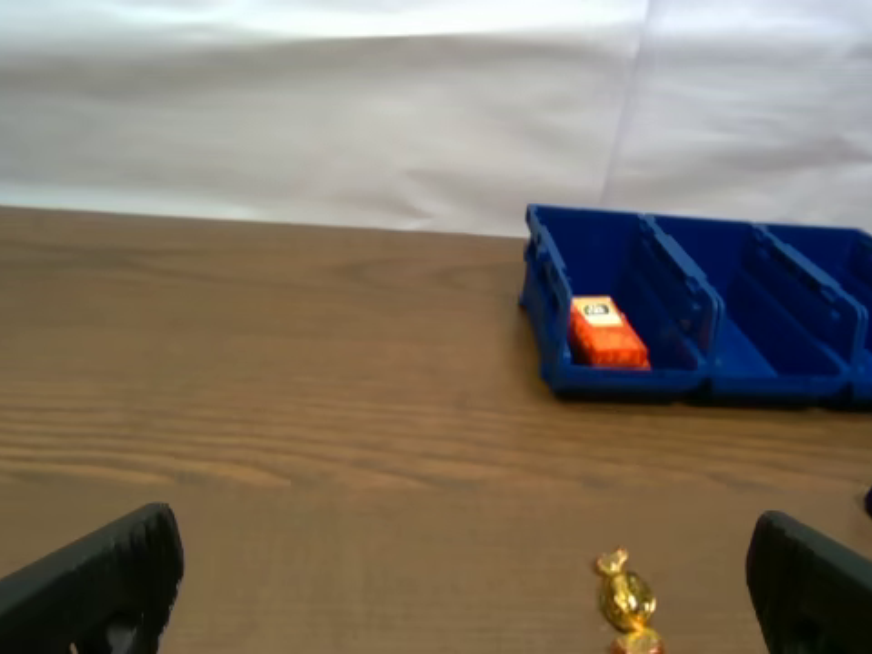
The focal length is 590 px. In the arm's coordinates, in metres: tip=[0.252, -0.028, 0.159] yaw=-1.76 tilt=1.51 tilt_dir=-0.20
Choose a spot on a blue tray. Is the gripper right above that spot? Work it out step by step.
Blue tray: pixel (782, 311)
Going straight down, the gripper lands: below the picture
Gap right in the picture ~ 0.240 m
Gap up in the picture ~ 0.337 m
Picture right, in the arm's axes = (cos(yaw), sin(yaw)) = (cos(-1.76), sin(-1.76)) = (-0.188, -0.982)
Picture up, in the arm's axes = (-sin(yaw), cos(yaw)) = (0.982, -0.188)
Move = gap right * picture right + gap up * picture up = 0.240 * (-0.188, -0.982) + 0.337 * (0.982, -0.188) = (0.286, -0.299) m
Target = tip + move = (0.252, -0.028) + (0.286, -0.299) = (0.538, -0.327) m
Length of the move = sqrt(0.286**2 + (-0.299)**2) = 0.414 m
Lined up (within 0.02 m)? 0.414 >= 0.02, so no
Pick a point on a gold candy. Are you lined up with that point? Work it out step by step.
Gold candy: pixel (624, 593)
Going straight down, the gripper lands: below the picture
Gap right in the picture ~ 0.089 m
Gap up in the picture ~ 0.111 m
Picture right, in the arm's axes = (cos(yaw), sin(yaw)) = (cos(-1.76), sin(-1.76)) = (-0.188, -0.982)
Picture up, in the arm's axes = (-sin(yaw), cos(yaw)) = (0.982, -0.188)
Move = gap right * picture right + gap up * picture up = 0.089 * (-0.188, -0.982) + 0.111 * (0.982, -0.188) = (0.092, -0.108) m
Target = tip + move = (0.252, -0.028) + (0.092, -0.108) = (0.344, -0.136) m
Length of the move = sqrt(0.092**2 + (-0.108)**2) = 0.142 m
Lined up (within 0.02 m)? 0.142 >= 0.02, so no
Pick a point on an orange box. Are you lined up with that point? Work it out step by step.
Orange box: pixel (607, 346)
Going straight down, the gripper lands: below the picture
Gap right in the picture ~ 0.095 m
Gap up in the picture ~ 0.262 m
Picture right, in the arm's axes = (cos(yaw), sin(yaw)) = (cos(-1.76), sin(-1.76)) = (-0.188, -0.982)
Picture up, in the arm's axes = (-sin(yaw), cos(yaw)) = (0.982, -0.188)
Move = gap right * picture right + gap up * picture up = 0.095 * (-0.188, -0.982) + 0.262 * (0.982, -0.188) = (0.239, -0.143) m
Target = tip + move = (0.252, -0.028) + (0.239, -0.143) = (0.491, -0.171) m
Length of the move = sqrt(0.239**2 + (-0.143)**2) = 0.279 m
Lined up (within 0.02 m)? 0.279 >= 0.02, so no
